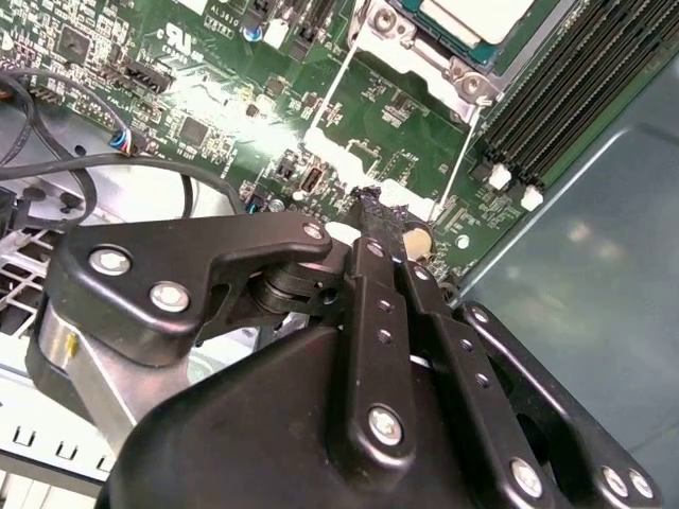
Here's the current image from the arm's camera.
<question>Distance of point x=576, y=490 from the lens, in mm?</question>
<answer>It's roughly 81 millimetres from the lens.</answer>
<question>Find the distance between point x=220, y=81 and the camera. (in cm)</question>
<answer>The depth is 18.6 centimetres.</answer>
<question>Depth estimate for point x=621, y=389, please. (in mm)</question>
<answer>It's about 136 millimetres away.</answer>
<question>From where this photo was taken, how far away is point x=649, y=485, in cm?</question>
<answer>8.5 centimetres, roughly.</answer>
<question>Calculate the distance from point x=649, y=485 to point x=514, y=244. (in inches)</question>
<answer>My estimate is 5.7 inches.</answer>
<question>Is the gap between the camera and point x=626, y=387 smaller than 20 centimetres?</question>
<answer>yes</answer>
